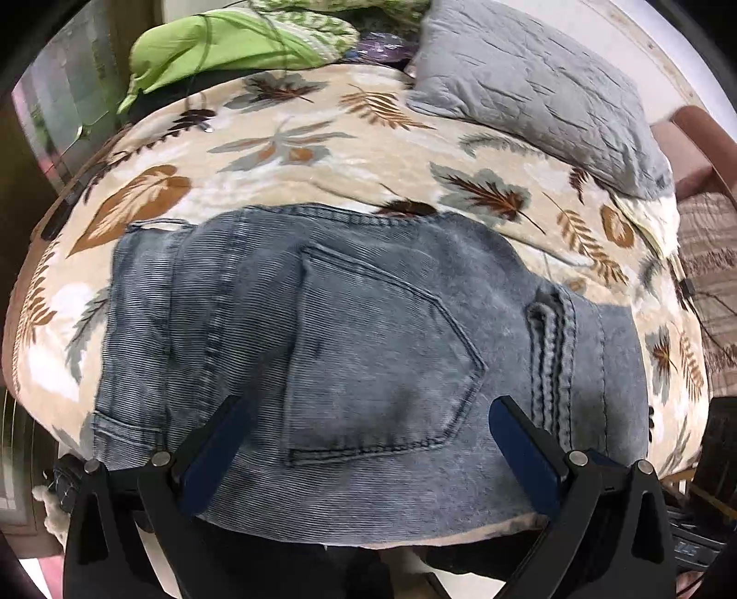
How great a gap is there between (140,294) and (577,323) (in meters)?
0.32

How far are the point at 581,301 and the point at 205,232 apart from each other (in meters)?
0.30

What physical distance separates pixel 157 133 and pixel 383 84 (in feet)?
1.32

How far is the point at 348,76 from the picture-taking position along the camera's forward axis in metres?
0.39

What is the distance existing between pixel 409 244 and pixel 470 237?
0.05 metres

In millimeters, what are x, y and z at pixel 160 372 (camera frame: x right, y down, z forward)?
(-120, 32, 130)

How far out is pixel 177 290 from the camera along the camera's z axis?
0.14m

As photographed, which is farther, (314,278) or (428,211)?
(428,211)

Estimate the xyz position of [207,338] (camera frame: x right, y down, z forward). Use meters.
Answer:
(-0.086, 0.012, 0.136)

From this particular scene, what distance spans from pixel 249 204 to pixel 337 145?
13.6cm

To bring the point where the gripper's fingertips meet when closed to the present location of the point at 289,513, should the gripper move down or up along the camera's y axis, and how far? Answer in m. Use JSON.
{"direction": "down", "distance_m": 0.070}

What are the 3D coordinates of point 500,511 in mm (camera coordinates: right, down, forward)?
(93, 134, 146)

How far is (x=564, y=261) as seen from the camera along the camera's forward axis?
0.894 feet

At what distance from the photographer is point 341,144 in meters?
0.29

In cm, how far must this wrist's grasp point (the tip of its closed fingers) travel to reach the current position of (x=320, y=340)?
3.7

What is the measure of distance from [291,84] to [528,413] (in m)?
0.57

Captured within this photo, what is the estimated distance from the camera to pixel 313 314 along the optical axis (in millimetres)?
146

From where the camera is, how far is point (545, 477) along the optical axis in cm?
6.0

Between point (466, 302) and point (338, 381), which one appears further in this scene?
point (466, 302)

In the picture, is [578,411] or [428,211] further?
[428,211]

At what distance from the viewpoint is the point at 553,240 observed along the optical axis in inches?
11.27

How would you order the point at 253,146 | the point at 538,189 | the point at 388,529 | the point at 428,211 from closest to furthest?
the point at 388,529 → the point at 428,211 → the point at 253,146 → the point at 538,189

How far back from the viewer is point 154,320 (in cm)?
13.5

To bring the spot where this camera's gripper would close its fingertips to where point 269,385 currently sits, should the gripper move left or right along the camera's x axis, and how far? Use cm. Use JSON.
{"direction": "left", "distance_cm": 5.0}

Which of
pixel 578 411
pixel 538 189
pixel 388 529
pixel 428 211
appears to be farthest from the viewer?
pixel 538 189

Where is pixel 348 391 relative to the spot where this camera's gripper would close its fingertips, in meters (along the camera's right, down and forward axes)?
(-0.010, 0.004, 0.016)

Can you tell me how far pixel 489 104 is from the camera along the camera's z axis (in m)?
0.35
